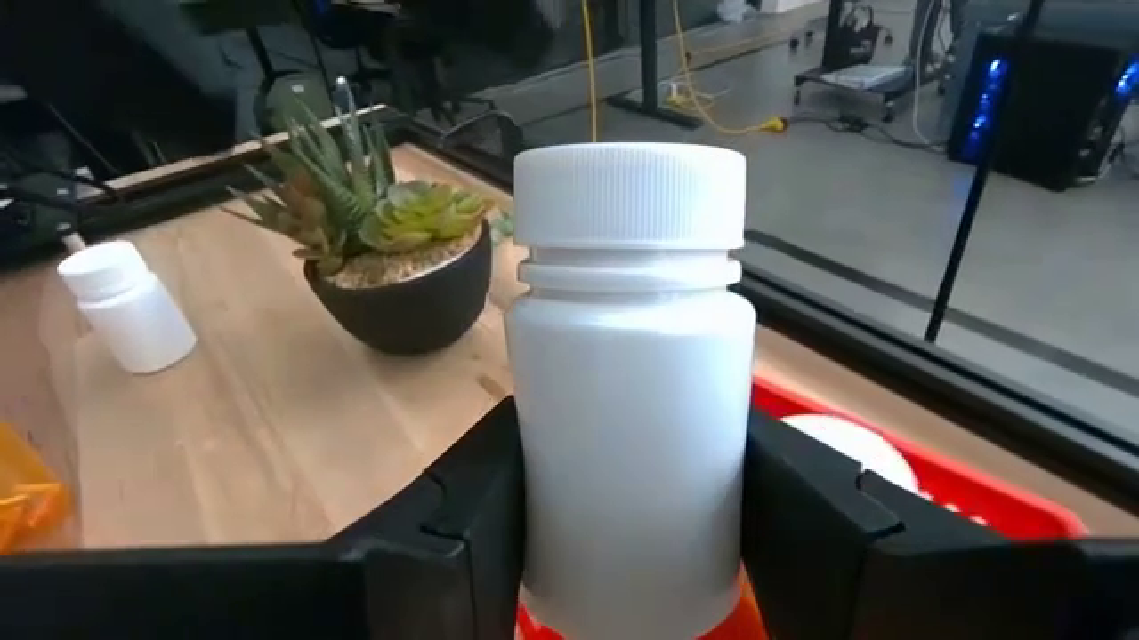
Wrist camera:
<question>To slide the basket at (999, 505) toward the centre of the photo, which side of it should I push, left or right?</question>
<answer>right</answer>
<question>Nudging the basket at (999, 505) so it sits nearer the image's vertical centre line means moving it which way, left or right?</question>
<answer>left</answer>
